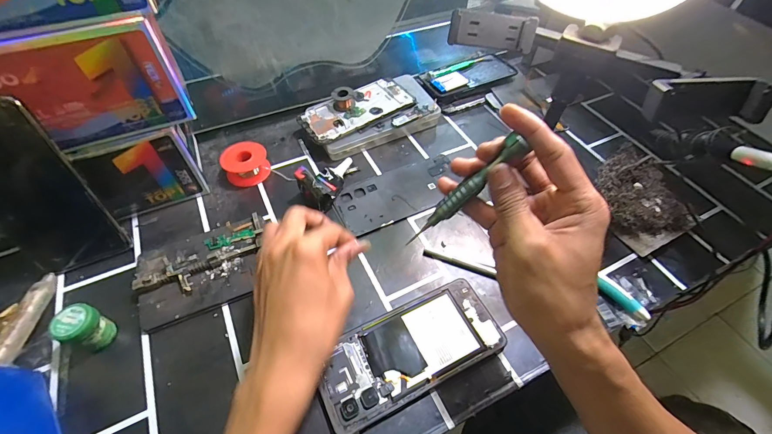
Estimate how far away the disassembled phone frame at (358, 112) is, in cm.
47.5
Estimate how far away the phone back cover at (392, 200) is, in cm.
41.6
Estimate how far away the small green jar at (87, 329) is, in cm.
29.5
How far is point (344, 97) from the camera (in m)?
0.457
